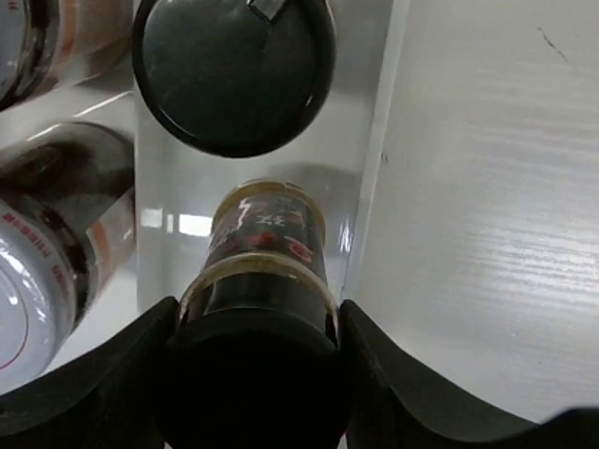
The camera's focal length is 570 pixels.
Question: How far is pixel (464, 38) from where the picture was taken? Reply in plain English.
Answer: From where the picture was taken, pixel (464, 38) is about 0.209 m away.

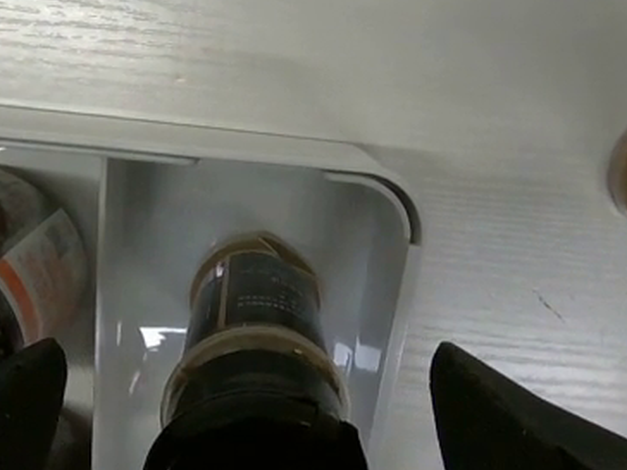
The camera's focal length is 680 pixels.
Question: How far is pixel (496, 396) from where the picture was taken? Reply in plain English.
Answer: From where the picture was taken, pixel (496, 396) is about 0.109 m away.

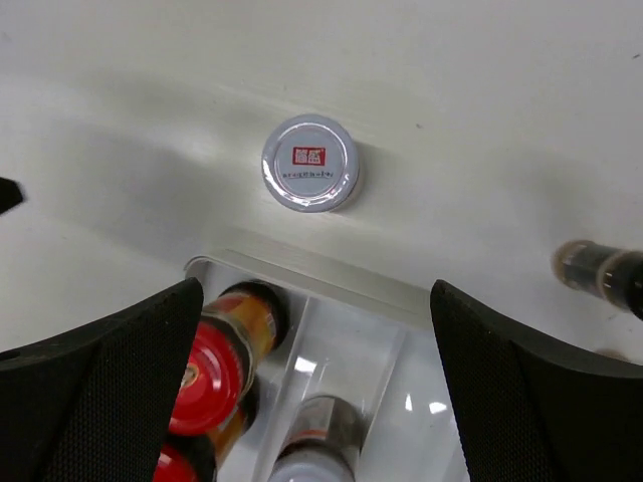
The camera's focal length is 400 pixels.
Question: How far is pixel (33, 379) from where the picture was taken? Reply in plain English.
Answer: From where the picture was taken, pixel (33, 379) is about 0.066 m away.

